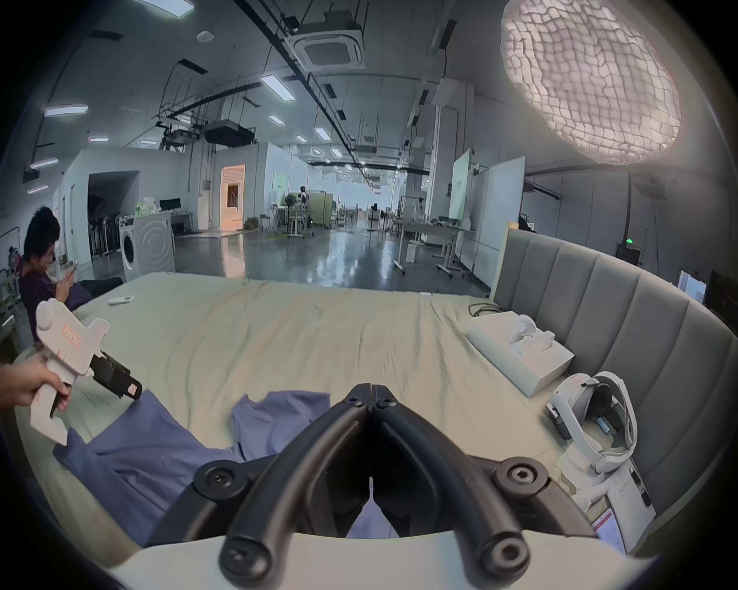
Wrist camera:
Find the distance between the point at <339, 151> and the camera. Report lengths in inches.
251.7 in
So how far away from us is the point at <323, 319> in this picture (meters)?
0.662 m
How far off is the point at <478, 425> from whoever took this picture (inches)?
12.8 in
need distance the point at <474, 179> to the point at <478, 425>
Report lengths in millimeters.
4239 mm
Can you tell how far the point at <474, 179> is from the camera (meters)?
3.381 m
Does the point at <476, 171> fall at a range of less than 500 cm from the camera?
Yep
